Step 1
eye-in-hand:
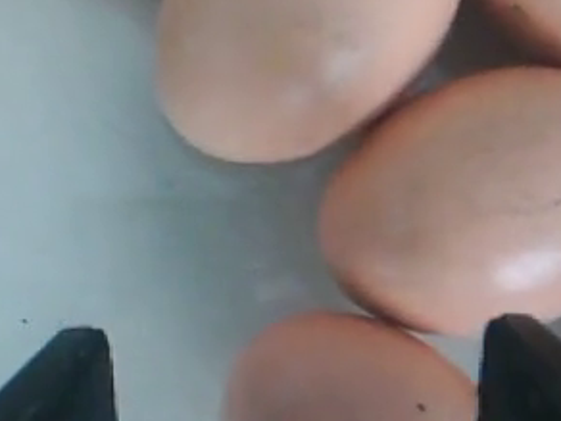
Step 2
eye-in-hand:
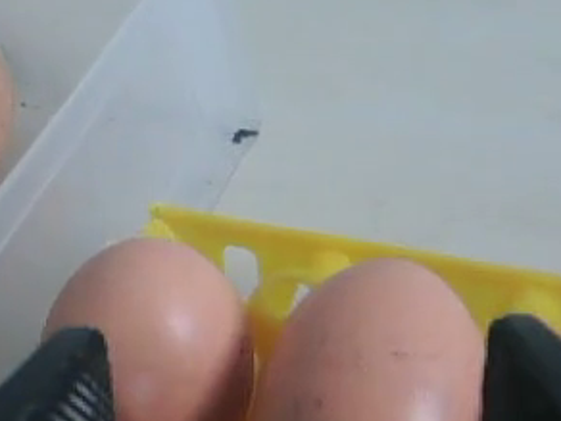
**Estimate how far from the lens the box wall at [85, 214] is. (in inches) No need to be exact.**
9 inches

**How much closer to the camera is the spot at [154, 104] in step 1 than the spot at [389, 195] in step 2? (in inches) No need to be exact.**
4 inches

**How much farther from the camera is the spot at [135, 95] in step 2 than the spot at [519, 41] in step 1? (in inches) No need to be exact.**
3 inches

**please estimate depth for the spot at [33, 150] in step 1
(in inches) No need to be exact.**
7 inches

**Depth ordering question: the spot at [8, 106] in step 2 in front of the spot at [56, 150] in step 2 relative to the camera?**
No

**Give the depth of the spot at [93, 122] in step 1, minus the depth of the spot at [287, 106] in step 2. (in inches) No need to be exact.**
-5 inches

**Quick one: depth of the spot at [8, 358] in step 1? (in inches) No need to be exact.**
7 inches

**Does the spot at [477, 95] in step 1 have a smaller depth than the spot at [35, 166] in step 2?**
Yes

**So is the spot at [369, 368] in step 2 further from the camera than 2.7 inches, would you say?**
Yes

